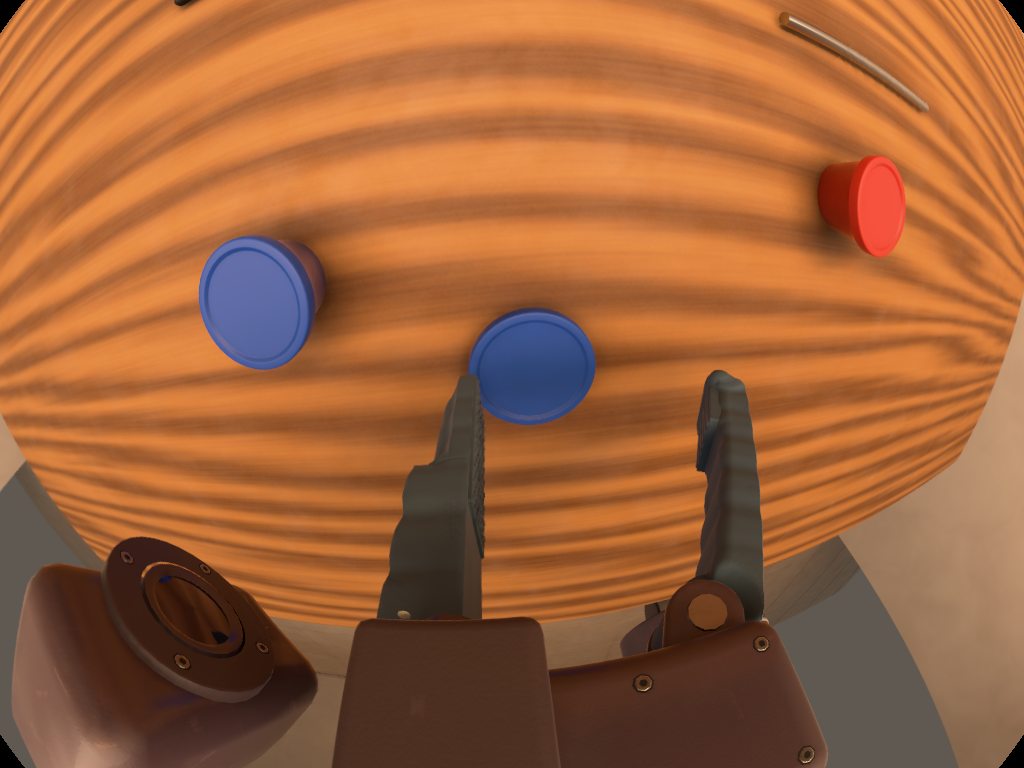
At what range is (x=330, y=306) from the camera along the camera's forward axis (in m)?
0.213

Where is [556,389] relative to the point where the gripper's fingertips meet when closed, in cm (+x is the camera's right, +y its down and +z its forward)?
(4.5, -0.7, 3.8)

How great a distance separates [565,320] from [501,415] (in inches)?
2.98

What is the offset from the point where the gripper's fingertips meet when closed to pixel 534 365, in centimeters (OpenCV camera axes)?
(3.0, -2.2, 2.8)

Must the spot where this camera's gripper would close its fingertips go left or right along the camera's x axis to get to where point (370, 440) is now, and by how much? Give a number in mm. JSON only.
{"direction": "left", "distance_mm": 91}

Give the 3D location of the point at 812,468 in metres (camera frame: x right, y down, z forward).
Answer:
(0.365, 0.103, 0.344)

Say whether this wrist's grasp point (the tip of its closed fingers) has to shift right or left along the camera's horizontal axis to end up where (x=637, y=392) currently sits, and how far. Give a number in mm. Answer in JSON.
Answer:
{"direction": "right", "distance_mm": 108}

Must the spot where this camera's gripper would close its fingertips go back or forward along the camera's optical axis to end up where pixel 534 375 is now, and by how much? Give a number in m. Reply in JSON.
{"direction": "forward", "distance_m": 0.031}

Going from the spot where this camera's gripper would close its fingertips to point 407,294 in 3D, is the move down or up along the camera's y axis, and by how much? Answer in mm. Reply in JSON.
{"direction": "up", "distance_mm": 64}

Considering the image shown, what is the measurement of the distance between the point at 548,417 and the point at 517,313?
2.99 inches

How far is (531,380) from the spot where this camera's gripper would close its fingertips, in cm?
4.5

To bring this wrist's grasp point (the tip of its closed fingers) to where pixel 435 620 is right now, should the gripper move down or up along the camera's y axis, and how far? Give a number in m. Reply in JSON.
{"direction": "down", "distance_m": 0.029}

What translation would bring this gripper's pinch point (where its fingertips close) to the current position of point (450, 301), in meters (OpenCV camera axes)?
(-0.021, -0.060, 0.016)

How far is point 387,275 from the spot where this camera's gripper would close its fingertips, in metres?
0.094

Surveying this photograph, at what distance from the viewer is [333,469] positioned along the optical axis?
28.0 centimetres

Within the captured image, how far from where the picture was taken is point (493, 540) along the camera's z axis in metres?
0.338

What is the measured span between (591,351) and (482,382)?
71mm

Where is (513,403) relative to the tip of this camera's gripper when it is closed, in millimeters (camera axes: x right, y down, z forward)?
(17, 3, 41)

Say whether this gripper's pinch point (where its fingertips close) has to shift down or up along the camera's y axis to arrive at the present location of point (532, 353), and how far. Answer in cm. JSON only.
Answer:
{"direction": "up", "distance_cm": 2.9}

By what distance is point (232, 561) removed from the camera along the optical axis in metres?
0.356
